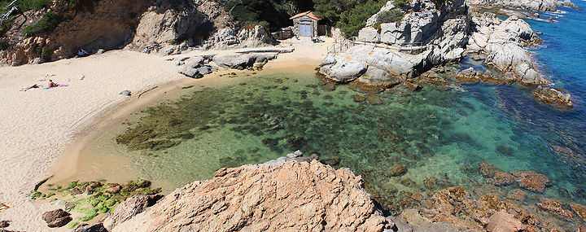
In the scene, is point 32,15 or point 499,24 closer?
point 32,15

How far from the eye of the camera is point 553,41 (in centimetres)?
4553

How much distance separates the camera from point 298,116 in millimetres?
22484

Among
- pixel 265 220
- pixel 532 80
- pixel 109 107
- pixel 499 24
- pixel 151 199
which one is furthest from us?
pixel 499 24

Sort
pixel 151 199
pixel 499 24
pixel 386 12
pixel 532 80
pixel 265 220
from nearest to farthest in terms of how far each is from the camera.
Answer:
pixel 265 220 < pixel 151 199 < pixel 532 80 < pixel 386 12 < pixel 499 24

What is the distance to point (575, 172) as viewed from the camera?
631 inches

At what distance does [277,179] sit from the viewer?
370 inches

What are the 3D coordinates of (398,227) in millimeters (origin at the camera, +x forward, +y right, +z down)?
(11023, 4082, 4318)

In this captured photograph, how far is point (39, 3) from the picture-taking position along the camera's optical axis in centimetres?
3025

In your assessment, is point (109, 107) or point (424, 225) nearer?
point (424, 225)

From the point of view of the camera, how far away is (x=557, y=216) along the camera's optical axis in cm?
1304

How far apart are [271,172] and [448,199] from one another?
9481 mm

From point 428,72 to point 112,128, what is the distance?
29418 mm

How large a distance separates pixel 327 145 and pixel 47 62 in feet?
105

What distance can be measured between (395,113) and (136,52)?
100ft

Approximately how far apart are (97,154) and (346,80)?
2137 cm

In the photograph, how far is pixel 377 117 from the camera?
22.0 m

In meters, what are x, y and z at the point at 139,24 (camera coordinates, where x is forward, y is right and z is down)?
(36.06, -19.44, -11.65)

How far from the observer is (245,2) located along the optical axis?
1544 inches

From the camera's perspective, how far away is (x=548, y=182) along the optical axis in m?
15.1

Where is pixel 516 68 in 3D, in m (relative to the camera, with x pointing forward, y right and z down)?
(30.25, 23.74, -5.02)

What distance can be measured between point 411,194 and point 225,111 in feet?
49.3

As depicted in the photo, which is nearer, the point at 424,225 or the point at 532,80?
the point at 424,225
